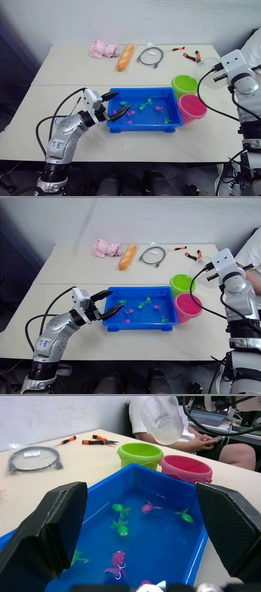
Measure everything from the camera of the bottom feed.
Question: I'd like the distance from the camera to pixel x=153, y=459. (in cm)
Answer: About 36.4 centimetres

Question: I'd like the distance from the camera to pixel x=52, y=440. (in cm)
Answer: About 66.1 centimetres

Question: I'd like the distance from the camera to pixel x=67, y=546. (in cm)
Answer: About 6.6 centimetres

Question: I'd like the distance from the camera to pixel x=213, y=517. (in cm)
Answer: About 7.8 centimetres

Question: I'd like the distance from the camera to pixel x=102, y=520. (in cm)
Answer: About 28.9 centimetres

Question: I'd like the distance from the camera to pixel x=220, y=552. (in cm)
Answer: About 7.4 centimetres

